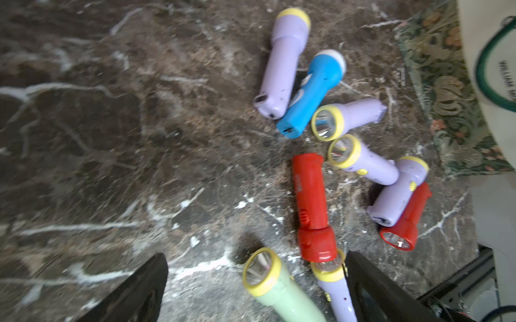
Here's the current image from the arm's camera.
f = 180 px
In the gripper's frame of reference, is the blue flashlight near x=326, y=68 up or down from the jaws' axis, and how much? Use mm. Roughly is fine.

82 mm up

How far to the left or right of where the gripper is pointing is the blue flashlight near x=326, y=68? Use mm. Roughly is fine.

91 mm right

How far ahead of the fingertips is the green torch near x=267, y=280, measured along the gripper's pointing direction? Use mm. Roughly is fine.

45 mm

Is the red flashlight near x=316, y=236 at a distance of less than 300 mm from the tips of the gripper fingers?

yes

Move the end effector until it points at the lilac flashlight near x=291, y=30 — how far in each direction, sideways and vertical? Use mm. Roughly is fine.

42 mm right, 120 mm up

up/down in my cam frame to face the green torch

down

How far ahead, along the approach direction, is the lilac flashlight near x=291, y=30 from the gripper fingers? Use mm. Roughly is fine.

193 mm

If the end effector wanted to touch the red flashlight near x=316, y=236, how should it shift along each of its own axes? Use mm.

71 mm right, 81 mm down, 88 mm forward

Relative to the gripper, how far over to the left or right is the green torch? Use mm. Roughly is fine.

12 mm right

